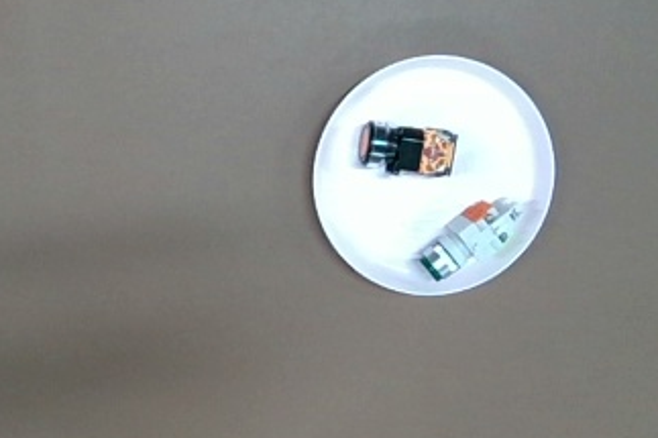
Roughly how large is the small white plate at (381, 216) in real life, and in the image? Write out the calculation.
Actual size ≈ 18.5 cm
Opposite edges: (314, 175), (553, 175)
Size in pixels = 553 - 314 = 239 px
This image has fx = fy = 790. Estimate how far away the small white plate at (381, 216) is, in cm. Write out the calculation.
Distance = focal length * actual size / size in pixels = 790 * 18.5 / 239 = 61.2 cm
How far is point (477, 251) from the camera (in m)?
0.594
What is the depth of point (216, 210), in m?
0.628
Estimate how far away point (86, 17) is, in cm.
60.4
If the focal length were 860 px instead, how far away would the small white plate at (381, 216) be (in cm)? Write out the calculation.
Distance = focal length * actual size / size in pixels = 860 * 18.5 / 239 = 66.6 cm
